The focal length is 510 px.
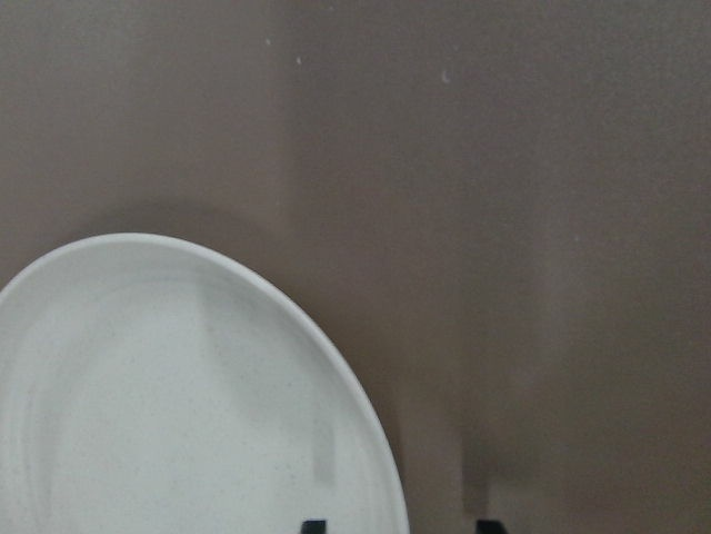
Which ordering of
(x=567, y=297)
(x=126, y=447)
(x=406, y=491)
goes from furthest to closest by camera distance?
(x=126, y=447)
(x=406, y=491)
(x=567, y=297)

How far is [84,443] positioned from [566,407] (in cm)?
20.4

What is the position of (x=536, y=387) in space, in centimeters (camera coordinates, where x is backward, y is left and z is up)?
(-17.4, -6.1, -4.1)

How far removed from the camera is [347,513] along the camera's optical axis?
0.612ft

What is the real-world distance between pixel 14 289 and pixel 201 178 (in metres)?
0.092

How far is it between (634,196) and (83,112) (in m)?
0.225

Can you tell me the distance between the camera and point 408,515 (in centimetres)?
19.2

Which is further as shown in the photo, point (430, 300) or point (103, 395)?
point (103, 395)

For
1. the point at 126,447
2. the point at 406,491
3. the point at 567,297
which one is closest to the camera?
the point at 567,297

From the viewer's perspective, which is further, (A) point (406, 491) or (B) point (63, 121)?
(B) point (63, 121)

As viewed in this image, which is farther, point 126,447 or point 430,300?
point 126,447

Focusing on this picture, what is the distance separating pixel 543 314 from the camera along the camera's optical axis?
17.2cm

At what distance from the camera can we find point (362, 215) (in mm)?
189

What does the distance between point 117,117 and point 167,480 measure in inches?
6.17

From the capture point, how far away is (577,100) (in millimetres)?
164

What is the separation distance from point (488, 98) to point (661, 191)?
62 mm

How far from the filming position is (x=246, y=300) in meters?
0.193

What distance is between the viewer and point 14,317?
0.220 metres

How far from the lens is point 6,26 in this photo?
0.243 metres

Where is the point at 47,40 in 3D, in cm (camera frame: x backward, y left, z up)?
(-23.4, 14.2, 10.3)

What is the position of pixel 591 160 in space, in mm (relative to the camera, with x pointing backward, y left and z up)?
(-164, -75, 33)

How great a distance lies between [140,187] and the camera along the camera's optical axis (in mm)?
222

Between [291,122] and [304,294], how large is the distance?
0.066 m
